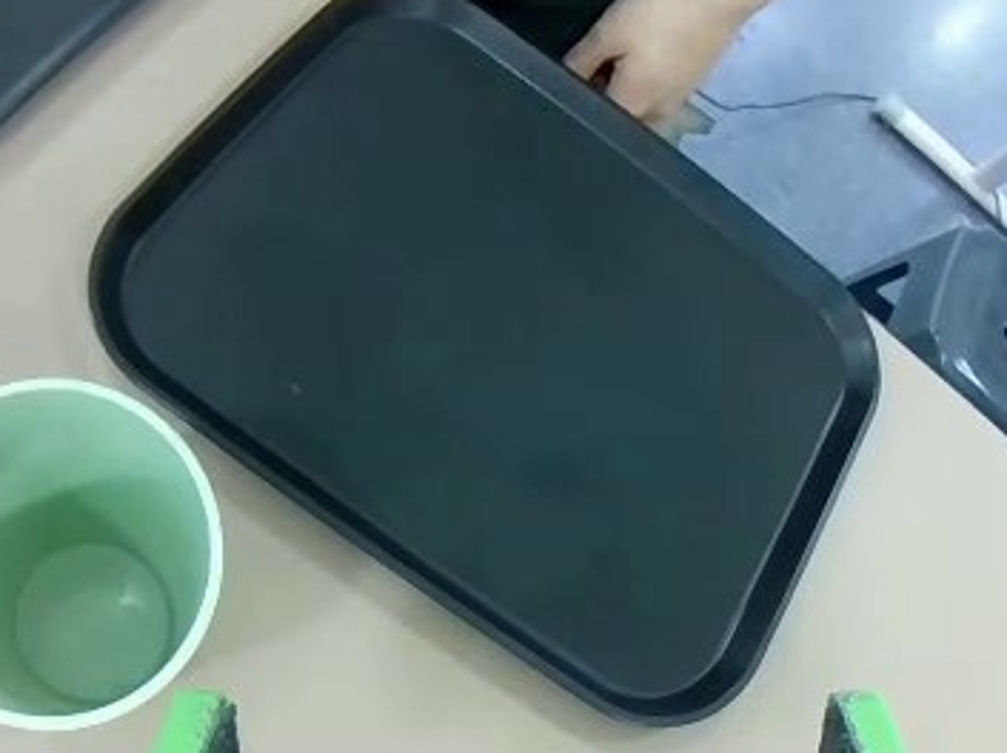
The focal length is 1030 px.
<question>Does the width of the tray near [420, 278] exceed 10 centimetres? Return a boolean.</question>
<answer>True</answer>
